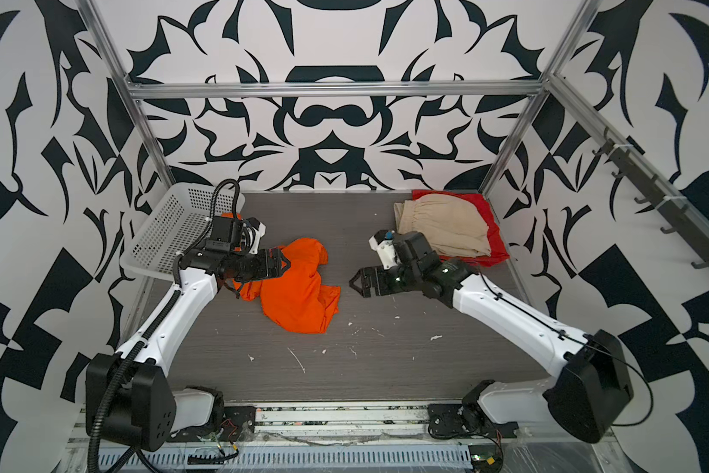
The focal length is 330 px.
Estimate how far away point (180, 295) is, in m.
0.512
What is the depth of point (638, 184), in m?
0.664
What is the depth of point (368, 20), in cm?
83.2
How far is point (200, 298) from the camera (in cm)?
53.7
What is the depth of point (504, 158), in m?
1.142
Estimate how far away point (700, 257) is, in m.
0.549
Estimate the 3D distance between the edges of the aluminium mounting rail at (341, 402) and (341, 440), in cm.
7.8
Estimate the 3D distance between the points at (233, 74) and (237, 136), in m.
0.212
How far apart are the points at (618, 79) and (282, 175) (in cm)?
96.1
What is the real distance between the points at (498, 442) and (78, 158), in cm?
116.4
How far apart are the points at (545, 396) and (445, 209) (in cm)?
68.2
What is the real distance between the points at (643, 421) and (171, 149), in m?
1.284
